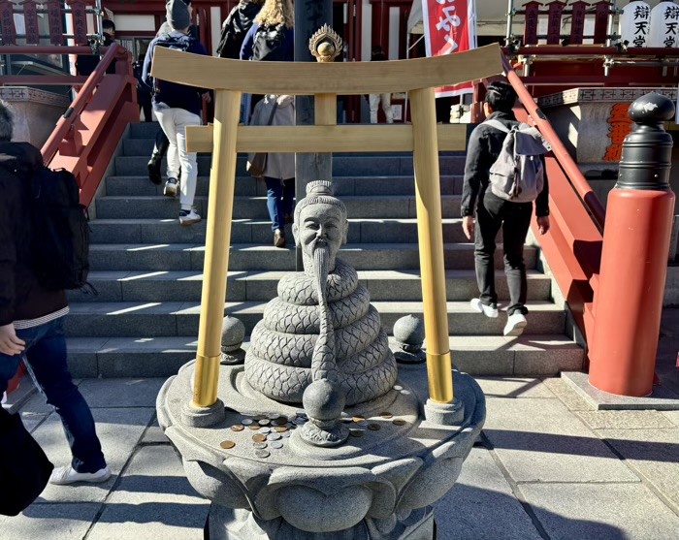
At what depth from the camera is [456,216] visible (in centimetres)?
585

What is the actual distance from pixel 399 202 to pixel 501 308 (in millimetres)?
1761

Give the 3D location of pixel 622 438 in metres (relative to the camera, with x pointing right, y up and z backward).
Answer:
(1.84, -1.10, -3.46)

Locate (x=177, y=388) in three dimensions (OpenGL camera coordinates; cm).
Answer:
(-72, -53, -236)

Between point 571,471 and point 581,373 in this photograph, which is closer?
point 571,471

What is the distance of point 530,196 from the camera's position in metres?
4.26

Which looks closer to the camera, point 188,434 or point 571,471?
point 188,434

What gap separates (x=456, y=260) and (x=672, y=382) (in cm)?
209

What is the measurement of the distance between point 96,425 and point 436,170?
9.62ft

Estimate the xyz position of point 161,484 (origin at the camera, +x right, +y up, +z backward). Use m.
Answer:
(-0.99, -1.19, -2.96)

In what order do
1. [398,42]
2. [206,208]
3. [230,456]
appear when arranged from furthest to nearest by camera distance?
[398,42] > [206,208] > [230,456]

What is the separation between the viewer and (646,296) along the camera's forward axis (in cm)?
381

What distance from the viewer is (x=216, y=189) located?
1.99 meters

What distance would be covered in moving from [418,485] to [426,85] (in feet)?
4.75

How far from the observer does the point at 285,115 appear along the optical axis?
16.8ft

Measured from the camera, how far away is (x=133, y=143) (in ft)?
22.5

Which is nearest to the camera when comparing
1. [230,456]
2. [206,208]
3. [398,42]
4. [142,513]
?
[230,456]

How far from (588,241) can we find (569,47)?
395cm

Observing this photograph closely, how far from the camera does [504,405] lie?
391cm

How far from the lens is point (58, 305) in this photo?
2.65m

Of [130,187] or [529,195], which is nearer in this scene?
[529,195]

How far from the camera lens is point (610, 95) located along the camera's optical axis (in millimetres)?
6035

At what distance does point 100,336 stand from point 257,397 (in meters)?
2.98
